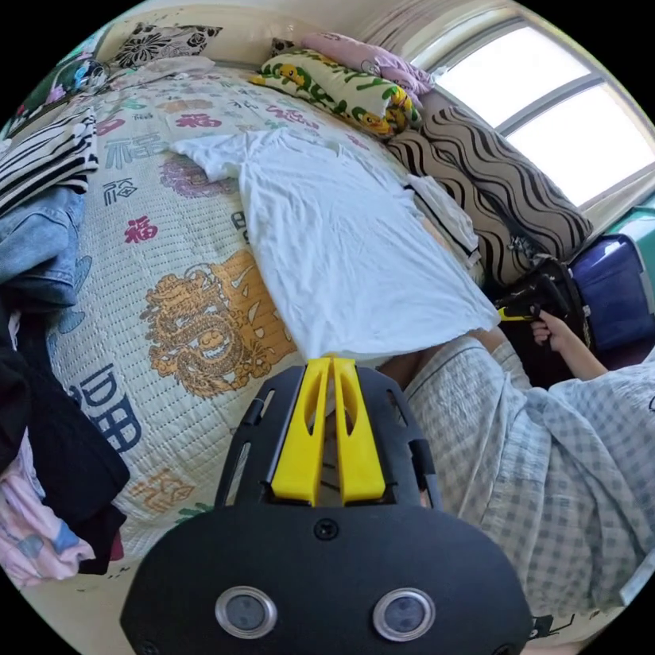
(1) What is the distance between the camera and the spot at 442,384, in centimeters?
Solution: 31.6cm
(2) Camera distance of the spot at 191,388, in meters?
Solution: 0.187m
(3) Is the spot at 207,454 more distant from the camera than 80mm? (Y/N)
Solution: Y
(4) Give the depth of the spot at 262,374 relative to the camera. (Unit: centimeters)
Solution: 22.9cm
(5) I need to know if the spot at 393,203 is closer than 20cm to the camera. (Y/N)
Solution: N
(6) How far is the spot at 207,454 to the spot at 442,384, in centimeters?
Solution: 33.1cm
